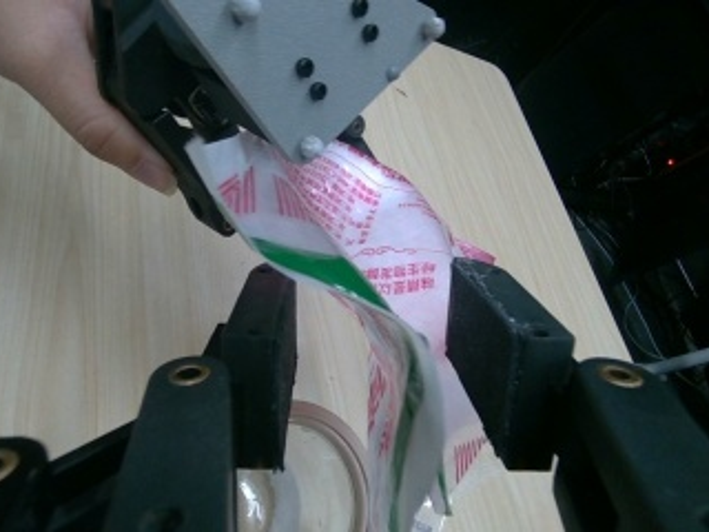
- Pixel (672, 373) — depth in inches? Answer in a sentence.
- Its depth is about 65.4in.
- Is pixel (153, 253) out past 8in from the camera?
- Yep
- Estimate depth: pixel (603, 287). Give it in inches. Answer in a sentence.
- The camera is 65.9in from pixel (603, 287).
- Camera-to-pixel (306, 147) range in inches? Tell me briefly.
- 5.0in, roughly.
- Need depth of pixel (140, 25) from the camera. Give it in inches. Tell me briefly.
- Roughly 5.3in.
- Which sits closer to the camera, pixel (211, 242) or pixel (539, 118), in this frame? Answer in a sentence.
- Pixel (211, 242) is in front.
